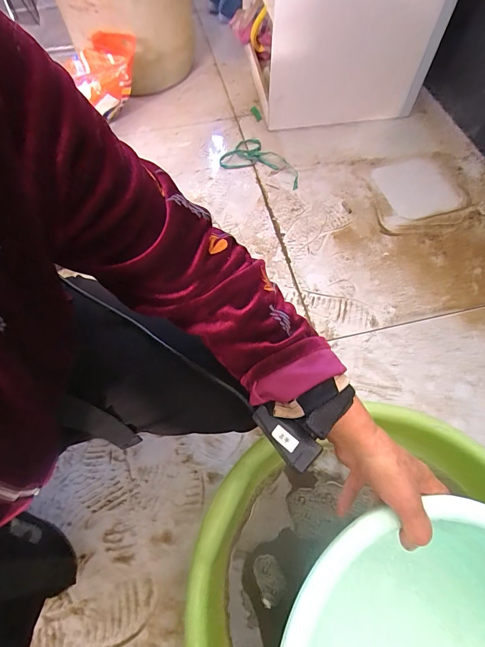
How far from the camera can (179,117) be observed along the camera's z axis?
1.18 meters

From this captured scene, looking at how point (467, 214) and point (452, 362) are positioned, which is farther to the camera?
point (467, 214)

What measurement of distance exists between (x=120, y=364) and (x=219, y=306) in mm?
151

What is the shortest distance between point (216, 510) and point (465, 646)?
11.73 inches

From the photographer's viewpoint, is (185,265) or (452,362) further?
(452,362)

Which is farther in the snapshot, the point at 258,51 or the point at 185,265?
the point at 258,51

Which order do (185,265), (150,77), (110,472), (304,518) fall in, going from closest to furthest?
(185,265)
(304,518)
(110,472)
(150,77)

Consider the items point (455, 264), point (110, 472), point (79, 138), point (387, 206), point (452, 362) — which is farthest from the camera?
point (387, 206)

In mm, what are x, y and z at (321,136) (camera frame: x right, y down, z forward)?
(252, -594, 1044)

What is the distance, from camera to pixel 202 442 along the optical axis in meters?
0.60

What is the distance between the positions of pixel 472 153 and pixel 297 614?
1.19 metres

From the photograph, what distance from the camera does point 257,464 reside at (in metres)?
0.41

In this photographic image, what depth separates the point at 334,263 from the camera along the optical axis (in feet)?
2.55

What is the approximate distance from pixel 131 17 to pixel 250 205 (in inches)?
25.10

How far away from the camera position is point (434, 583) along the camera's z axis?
1.236 feet

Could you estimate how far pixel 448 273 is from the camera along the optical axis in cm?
76.6

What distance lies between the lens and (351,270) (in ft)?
2.54

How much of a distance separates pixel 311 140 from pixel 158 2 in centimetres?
58.2

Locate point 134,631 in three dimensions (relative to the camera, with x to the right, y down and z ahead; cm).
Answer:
(-15.7, 44.7, 47.6)

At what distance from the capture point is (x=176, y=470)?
57.3 cm

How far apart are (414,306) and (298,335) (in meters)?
0.55

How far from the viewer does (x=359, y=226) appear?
0.83 m

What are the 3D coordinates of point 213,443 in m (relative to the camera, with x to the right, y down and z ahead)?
(-0.052, 0.218, 0.597)
